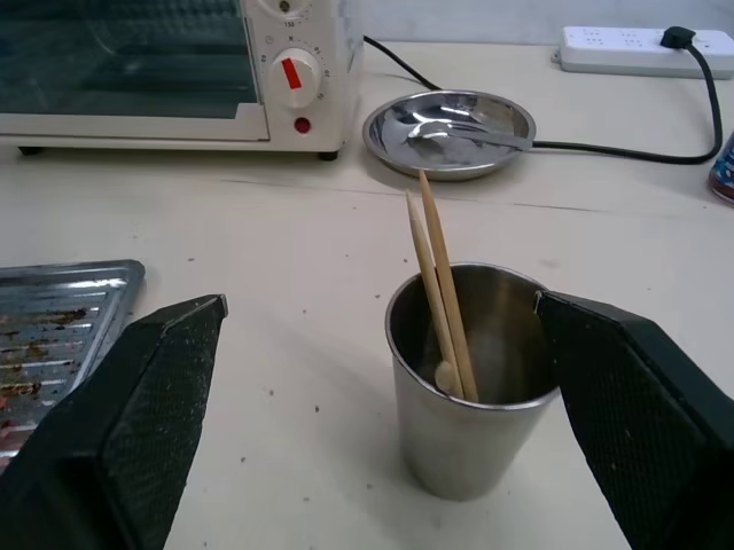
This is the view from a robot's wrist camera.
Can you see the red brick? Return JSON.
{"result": false}
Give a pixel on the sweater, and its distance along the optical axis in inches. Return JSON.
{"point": null, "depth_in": null}
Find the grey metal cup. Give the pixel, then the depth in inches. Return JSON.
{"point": [462, 406], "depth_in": 5.3}
